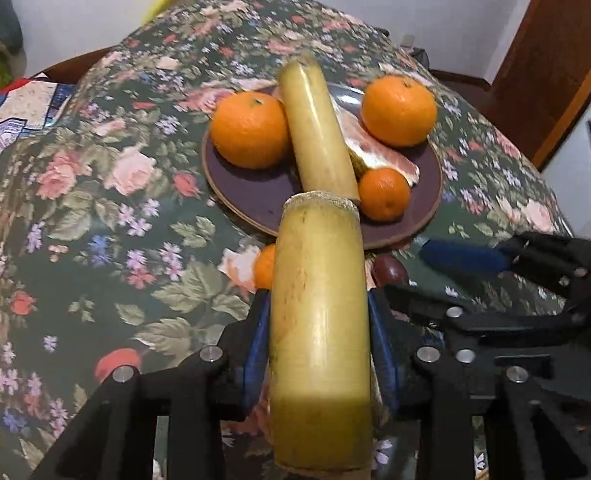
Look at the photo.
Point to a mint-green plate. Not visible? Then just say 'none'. none
What's the z-distance of the spot at pixel 312,70 from the camera? No need to be exact. 18cm or so.
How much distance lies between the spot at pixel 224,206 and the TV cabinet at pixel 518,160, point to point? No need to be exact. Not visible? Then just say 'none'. none
If you stretched a string from the spot at pixel 147,202 straight to the spot at pixel 146,156, how long would it be? No need to be exact. It's about 5cm.
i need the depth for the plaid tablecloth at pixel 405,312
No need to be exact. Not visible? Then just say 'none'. none
